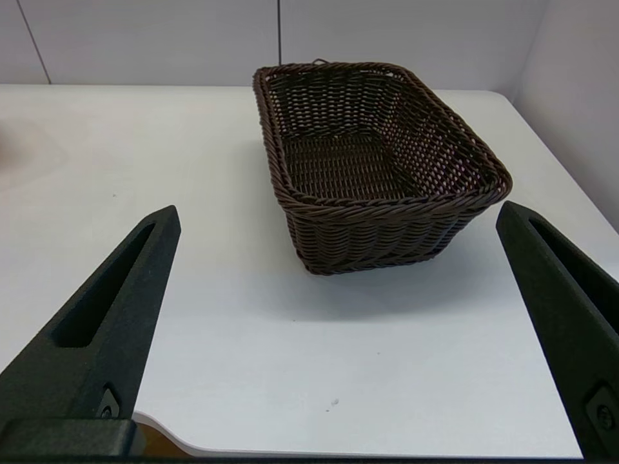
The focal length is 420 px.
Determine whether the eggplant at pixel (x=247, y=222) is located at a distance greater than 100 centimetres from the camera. eggplant not found
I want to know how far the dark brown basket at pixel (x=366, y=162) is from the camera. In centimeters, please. 55 centimetres
